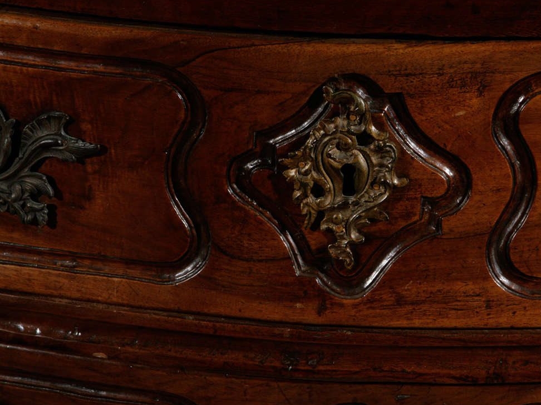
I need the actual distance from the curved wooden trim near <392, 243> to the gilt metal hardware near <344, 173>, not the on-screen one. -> 6.2 cm.
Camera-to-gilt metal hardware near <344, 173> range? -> 60.8 cm.
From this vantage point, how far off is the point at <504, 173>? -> 60.4 cm.
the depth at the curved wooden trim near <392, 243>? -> 61.7 cm.
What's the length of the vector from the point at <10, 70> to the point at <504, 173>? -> 35.9 cm.
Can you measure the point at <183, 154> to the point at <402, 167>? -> 15.7 cm.
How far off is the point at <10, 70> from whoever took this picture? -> 60.4 cm.
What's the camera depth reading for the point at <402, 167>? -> 60.0 cm.
